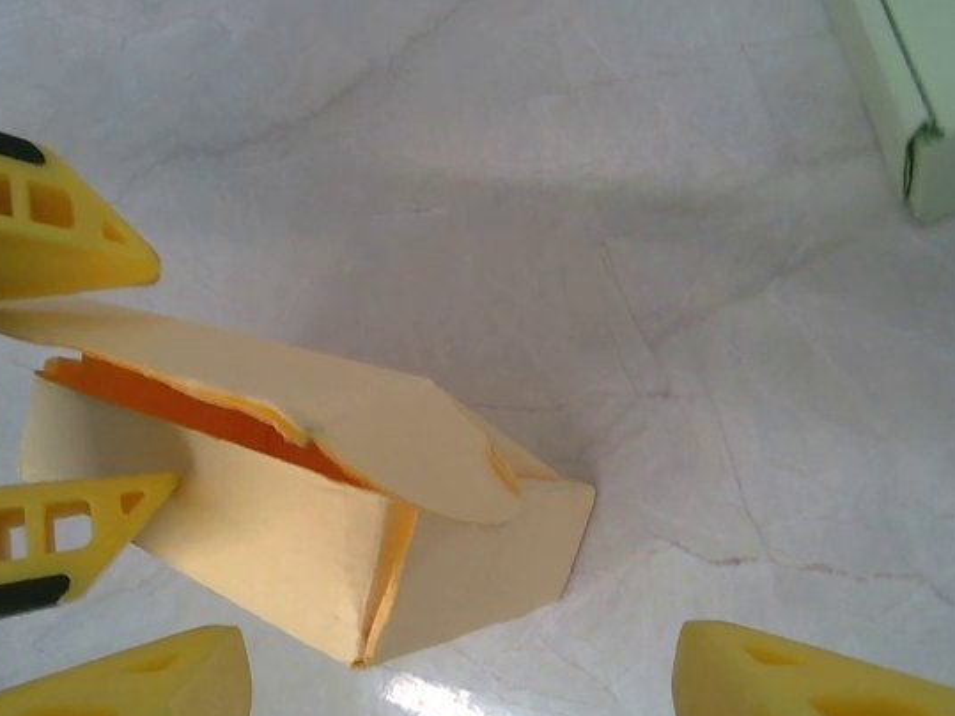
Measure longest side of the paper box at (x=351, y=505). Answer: 17.3 cm
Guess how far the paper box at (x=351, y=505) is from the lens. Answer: 14.7 cm
